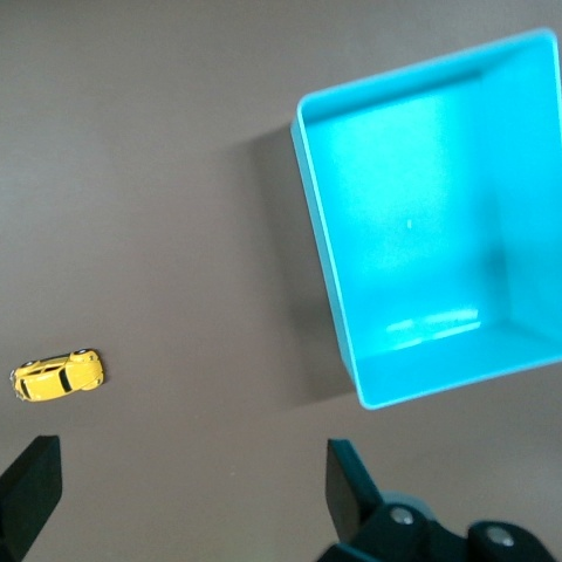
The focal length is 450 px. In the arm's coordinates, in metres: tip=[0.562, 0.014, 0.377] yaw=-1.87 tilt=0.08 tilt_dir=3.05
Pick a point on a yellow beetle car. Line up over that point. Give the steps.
Yellow beetle car: at (54, 377)
Going straight down, the gripper lands at: (209, 270)
Offset right in the image: about -0.186 m
Offset up in the image: about -0.122 m
Image right, in the arm's axes = (cos(yaw), sin(yaw)) = (cos(-1.87), sin(-1.87)) = (-0.295, -0.956)
Image up, in the arm's axes = (-sin(yaw), cos(yaw)) = (0.956, -0.295)
Move = offset right * image right + offset up * image up = -0.186 * (-0.295, -0.956) + (-0.122) * (0.956, -0.295) = (-0.062, 0.214) m
Target = tip + move = (0.562, 0.014) + (-0.062, 0.214) = (0.500, 0.228) m
Length of the move = sqrt((-0.062)^2 + 0.214^2) = 0.223 m
Lined up before the move (within 0.02 m)? 0.223 >= 0.02, so no
